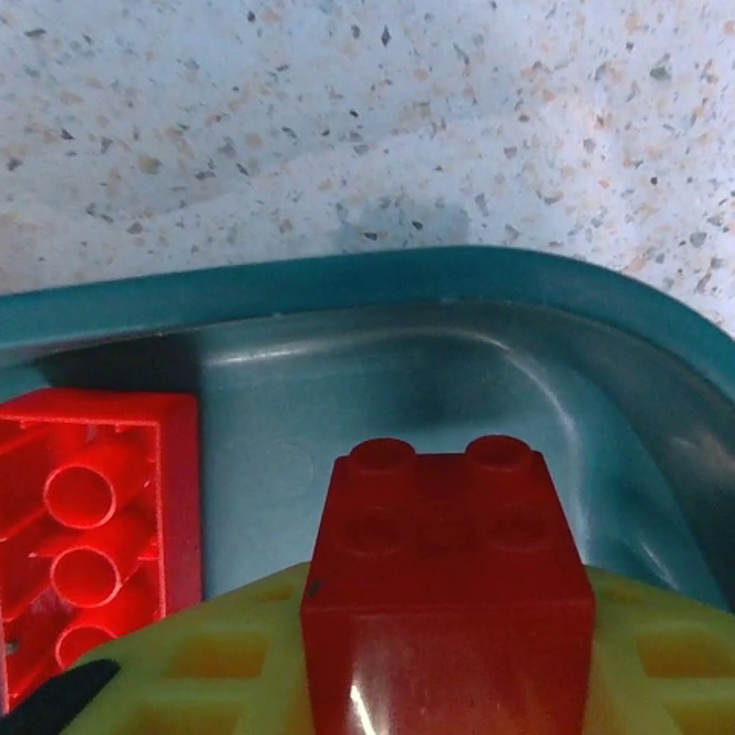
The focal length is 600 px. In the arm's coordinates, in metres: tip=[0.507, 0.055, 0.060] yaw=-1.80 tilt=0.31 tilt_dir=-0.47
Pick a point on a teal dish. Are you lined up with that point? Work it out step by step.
Teal dish: pixel (714, 369)
Spot straight below the gripper: (449, 596)
Offset right in the picture: about 0.028 m
Offset up in the picture: about 0.038 m
Picture right, in the arm's axes = (cos(yaw), sin(yaw)) = (cos(-1.80), sin(-1.80)) = (-0.227, -0.974)
Picture up, in the arm's axes = (-sin(yaw), cos(yaw)) = (0.974, -0.227)
Move = offset right * picture right + offset up * picture up = 0.028 * (-0.227, -0.974) + 0.038 * (0.974, -0.227) = (0.031, -0.036) m
New position = tip + move = (0.507, 0.055) + (0.031, -0.036) = (0.538, 0.019) m
Length of the move = sqrt(0.031^2 + (-0.036)^2) = 0.048 m
Lined up (within 0.02 m)? 0.048 >= 0.02, so no
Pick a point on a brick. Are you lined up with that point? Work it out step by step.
Brick: pixel (446, 599)
Spot straight below the gripper: (449, 596)
Offset right in the picture: about -0.002 m
Offset up in the picture: about 0.014 m
Picture right, in the arm's axes = (cos(yaw), sin(yaw)) = (cos(-1.80), sin(-1.80)) = (-0.227, -0.974)
Picture up, in the arm's axes = (-sin(yaw), cos(yaw)) = (0.974, -0.227)
Move = offset right * picture right + offset up * picture up = -0.002 * (-0.227, -0.974) + 0.014 * (0.974, -0.227) = (0.014, -0.001) m
New position = tip + move = (0.507, 0.055) + (0.014, -0.001) = (0.521, 0.054) m
Length of the move = sqrt(0.014^2 + (-0.001)^2) = 0.014 m
Lined up (within 0.02 m)? 0.014 < 0.02, so yes
